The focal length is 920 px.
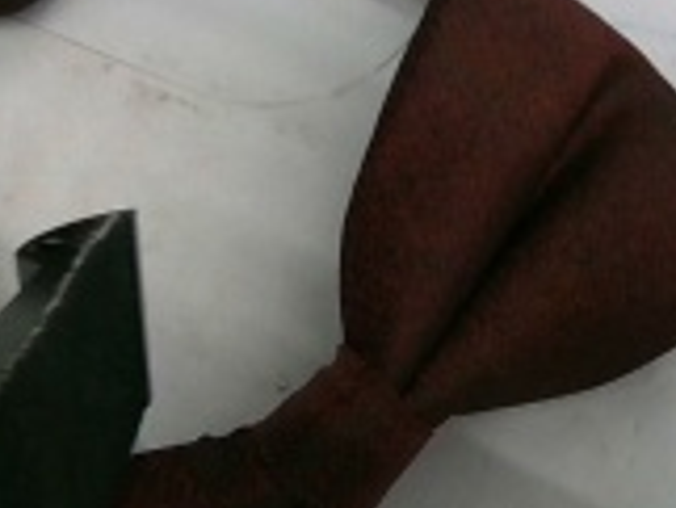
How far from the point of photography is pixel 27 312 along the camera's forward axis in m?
0.07

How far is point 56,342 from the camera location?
0.241ft

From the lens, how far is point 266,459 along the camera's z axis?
0.10 m

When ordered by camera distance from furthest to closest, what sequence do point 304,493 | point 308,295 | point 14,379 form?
point 308,295 → point 304,493 → point 14,379

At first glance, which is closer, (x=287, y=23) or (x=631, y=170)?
(x=631, y=170)

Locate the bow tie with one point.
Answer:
(510, 283)

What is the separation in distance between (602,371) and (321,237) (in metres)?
0.04

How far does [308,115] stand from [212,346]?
0.04 metres

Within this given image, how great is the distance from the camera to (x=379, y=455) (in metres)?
0.10

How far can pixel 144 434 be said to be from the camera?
121 mm

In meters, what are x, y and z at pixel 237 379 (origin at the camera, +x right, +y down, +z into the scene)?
(-0.013, 0.017, 0.121)

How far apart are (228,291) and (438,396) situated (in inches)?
1.40

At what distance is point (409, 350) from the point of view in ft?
0.34

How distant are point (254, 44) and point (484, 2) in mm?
44

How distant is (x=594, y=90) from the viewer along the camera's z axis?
109 millimetres

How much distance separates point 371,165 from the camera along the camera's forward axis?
0.11 m

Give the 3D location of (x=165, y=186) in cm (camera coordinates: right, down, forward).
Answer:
(-2.4, -1.0, 12.9)

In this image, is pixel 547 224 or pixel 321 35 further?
pixel 321 35
